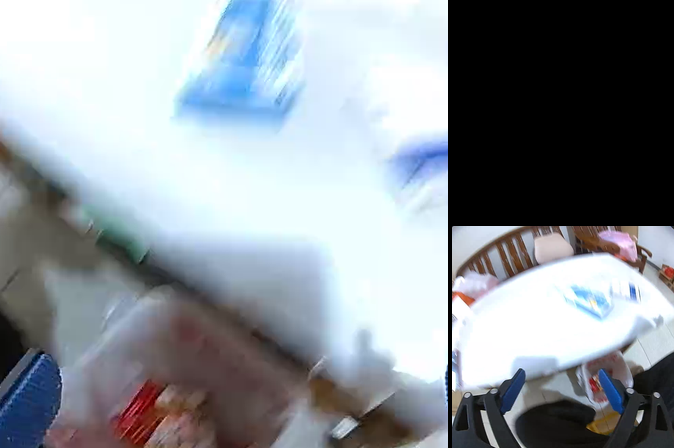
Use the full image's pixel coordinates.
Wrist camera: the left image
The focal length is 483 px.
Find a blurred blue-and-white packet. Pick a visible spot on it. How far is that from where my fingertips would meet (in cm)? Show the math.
Where the fingertips would meet: pixel (261, 352), depth ≈ 12.9 cm
Blurred blue-and-white packet: pixel (246, 57), depth ≈ 26.7 cm
Forward = object depth - fingertip depth = 26.7 - 12.9 = 13.8 cm
Right of the fingertips ≈ -0.7 cm
Down from the fingertips ≈ -13.0 cm
Distance = sqrt(forward^2 + right^2 + down^2) = sqrt(13.8^2 + (-0.7)^2 + (-13.0)^2) = 19.0 cm
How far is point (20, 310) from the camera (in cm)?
72.6
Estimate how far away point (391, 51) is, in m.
0.31
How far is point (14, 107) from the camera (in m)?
0.27
